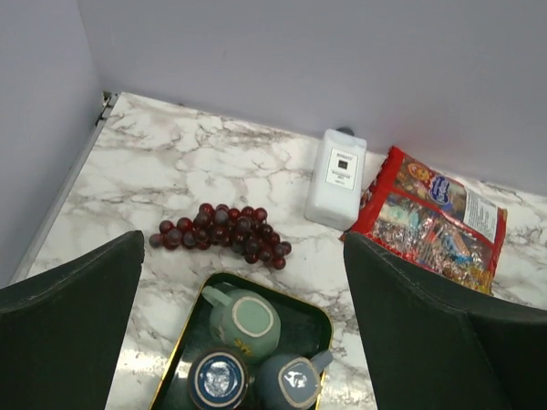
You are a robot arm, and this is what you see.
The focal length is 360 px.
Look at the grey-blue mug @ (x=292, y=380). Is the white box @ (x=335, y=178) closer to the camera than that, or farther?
Farther.

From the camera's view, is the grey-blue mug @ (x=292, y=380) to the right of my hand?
Yes.

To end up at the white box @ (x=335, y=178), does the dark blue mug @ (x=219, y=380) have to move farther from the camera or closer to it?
Farther.

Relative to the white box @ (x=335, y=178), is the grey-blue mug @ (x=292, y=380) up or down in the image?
Down.

